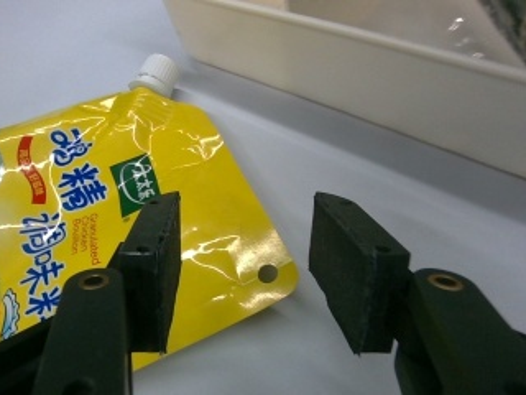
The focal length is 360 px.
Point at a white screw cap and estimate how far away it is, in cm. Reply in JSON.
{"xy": [153, 73], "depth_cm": 18.1}
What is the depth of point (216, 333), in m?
0.127
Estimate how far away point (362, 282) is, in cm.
7.1
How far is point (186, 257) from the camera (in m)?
0.132
